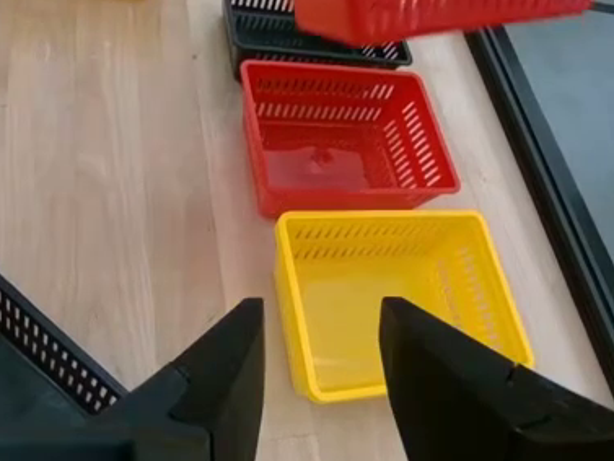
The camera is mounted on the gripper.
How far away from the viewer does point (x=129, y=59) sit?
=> From the lens, point (x=129, y=59) is about 16.1 in away.
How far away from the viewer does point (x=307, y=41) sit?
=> From the lens, point (x=307, y=41) is about 19.3 in away.
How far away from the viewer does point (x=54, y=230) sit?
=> From the lens, point (x=54, y=230) is about 12.9 in away.
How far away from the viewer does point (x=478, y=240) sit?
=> From the lens, point (x=478, y=240) is about 14.5 in away.
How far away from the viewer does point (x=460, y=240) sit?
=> From the lens, point (x=460, y=240) is about 15.0 in away.
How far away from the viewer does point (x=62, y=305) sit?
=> From the lens, point (x=62, y=305) is about 12.2 in away.
